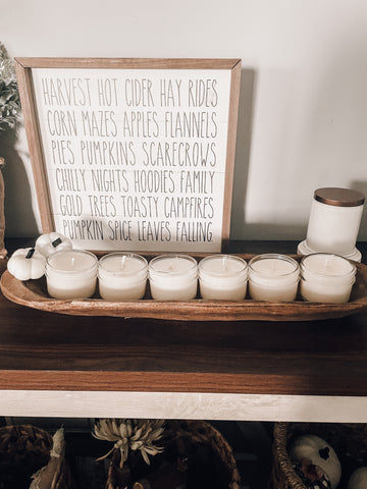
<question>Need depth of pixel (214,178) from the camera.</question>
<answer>About 0.855 metres.</answer>
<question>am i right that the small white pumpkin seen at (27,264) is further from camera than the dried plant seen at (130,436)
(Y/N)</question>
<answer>N.</answer>
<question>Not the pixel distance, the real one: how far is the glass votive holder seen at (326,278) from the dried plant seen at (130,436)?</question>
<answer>About 0.404 metres.</answer>
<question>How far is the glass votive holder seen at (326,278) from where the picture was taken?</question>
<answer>About 0.733 metres.</answer>
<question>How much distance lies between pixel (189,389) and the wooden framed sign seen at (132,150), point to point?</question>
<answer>About 0.378 metres.</answer>
